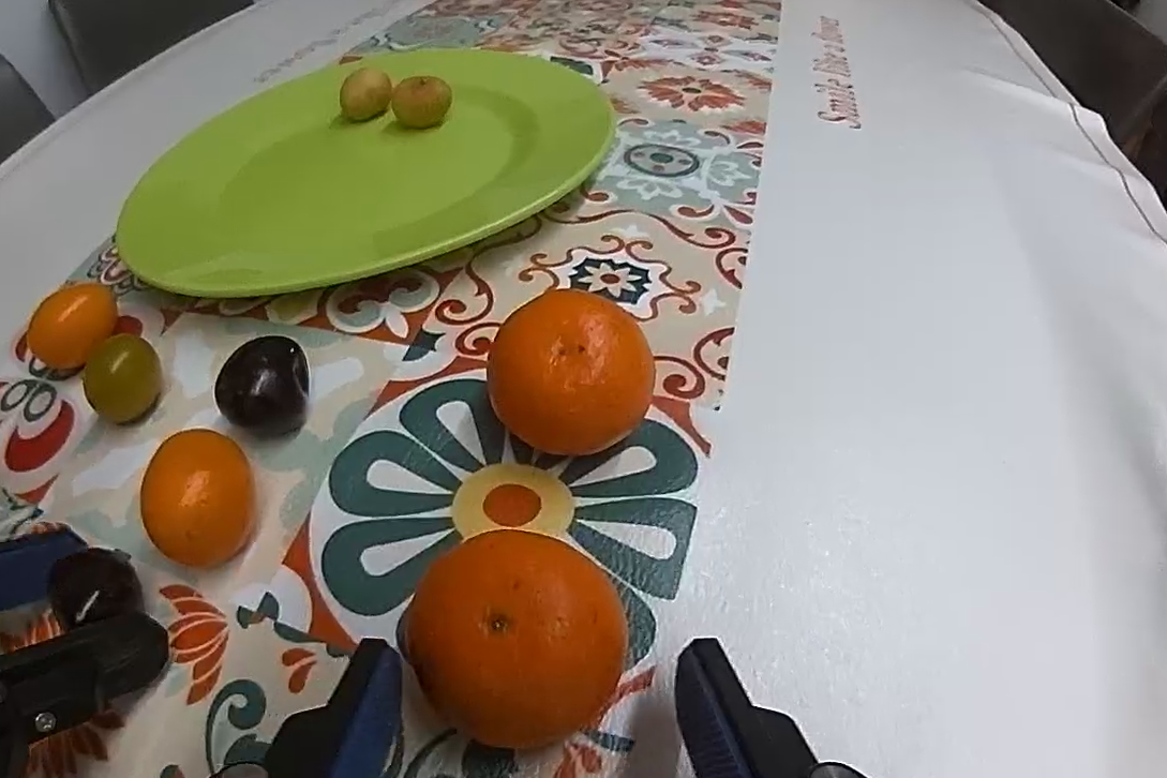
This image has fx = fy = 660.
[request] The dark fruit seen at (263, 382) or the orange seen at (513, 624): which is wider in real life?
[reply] orange
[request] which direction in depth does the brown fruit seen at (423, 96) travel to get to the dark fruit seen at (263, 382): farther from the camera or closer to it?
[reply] closer
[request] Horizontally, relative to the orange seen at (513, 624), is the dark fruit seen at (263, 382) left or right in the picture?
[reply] left
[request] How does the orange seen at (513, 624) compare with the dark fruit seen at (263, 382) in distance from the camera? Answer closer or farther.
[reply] closer
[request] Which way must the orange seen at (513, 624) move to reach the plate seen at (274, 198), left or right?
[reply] left
